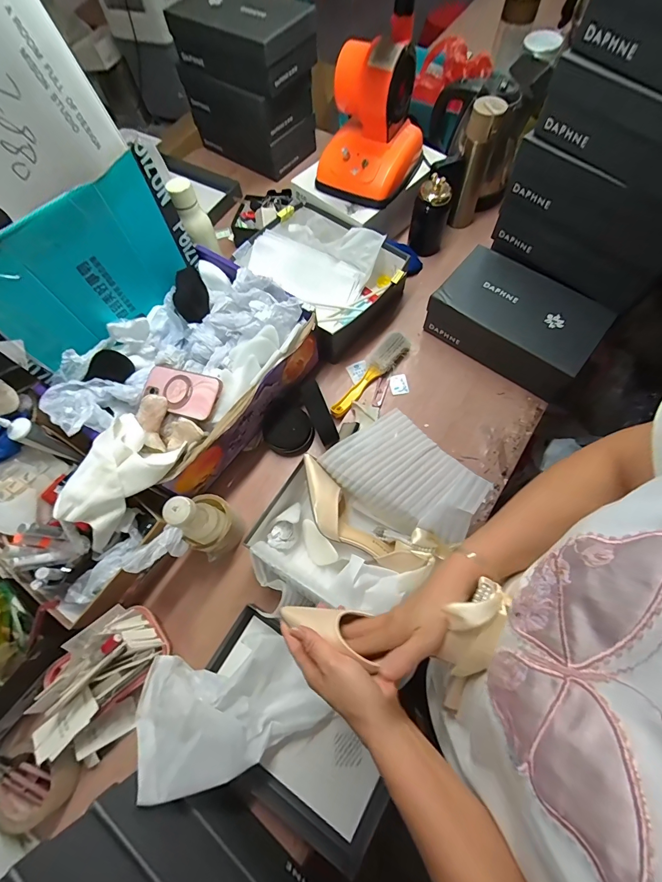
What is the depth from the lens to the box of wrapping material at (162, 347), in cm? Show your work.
Edges: (216, 255), (66, 434)
Actual size across the view ≈ 42.1 cm
Size in pixels = sqrt((216 - 66)^2 + (434 - 255)^2) = 234 px
Focal length ≈ 370 px
Depth = focal length * actual size / size in pixels = 370 * 42.1 / 234 = 66.6 cm
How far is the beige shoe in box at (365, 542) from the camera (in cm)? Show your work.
Edges: (303, 464), (445, 557)
Actual size across the view ≈ 27.2 cm
Size in pixels = sqrt((445 - 303)^2 + (557 - 464)^2) = 170 px
Depth = focal length * actual size / size in pixels = 370 * 27.2 / 170 = 59.2 cm
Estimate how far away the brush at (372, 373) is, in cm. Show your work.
Edges: (405, 336), (332, 415)
Actual size across the view ≈ 21.7 cm
Size in pixels = sqrt((405 - 332)^2 + (415 - 336)^2) = 108 px
Depth = focal length * actual size / size in pixels = 370 * 21.7 / 108 = 74.3 cm
